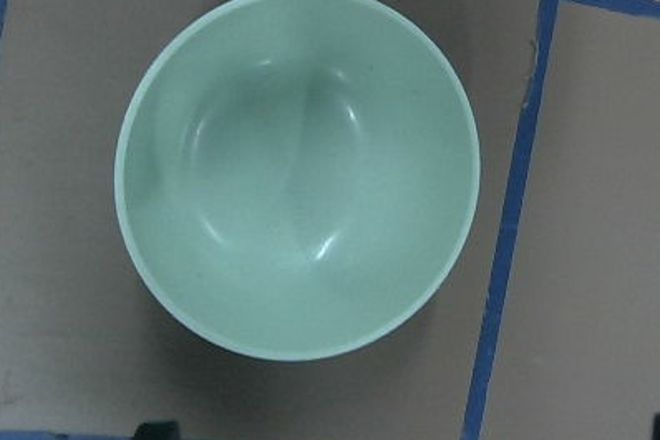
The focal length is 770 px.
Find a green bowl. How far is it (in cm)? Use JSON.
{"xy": [297, 160], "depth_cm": 33.6}
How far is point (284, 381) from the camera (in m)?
0.357
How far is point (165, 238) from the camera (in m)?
0.301
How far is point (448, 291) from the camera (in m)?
0.373
